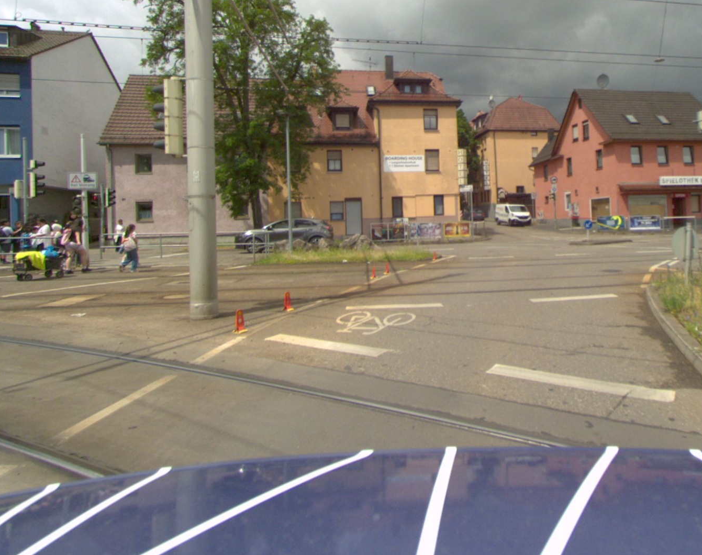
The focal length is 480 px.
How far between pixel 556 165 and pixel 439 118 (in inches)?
623

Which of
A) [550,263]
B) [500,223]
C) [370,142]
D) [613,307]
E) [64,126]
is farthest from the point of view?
[500,223]

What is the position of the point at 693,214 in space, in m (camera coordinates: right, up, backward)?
(24.38, 4.18, -29.46)

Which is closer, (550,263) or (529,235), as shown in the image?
(550,263)

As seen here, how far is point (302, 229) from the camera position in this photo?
2149 cm

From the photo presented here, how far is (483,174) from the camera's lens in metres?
57.1

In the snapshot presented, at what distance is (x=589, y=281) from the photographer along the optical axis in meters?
9.99

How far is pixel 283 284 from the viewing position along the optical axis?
11.9 metres

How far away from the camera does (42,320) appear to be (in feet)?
29.1

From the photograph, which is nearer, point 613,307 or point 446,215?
point 613,307

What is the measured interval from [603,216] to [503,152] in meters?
27.0

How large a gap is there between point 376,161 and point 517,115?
3384cm

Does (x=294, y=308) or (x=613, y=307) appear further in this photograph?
(x=294, y=308)

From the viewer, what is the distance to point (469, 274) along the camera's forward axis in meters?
11.3

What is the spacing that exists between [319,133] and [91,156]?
15421 mm

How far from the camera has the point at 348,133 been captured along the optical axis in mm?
28677

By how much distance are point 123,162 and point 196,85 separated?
23821 millimetres

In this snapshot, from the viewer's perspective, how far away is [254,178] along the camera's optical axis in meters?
23.9

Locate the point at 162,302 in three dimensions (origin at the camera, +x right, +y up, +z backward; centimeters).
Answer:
(-339, -40, -1015)

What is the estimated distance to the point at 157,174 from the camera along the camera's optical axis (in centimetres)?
2843

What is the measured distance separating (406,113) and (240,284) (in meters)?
19.6

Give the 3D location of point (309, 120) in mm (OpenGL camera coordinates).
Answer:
(-1916, 7920, -24148)

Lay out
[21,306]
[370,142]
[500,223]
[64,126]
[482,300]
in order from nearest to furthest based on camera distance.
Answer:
1. [482,300]
2. [21,306]
3. [370,142]
4. [64,126]
5. [500,223]
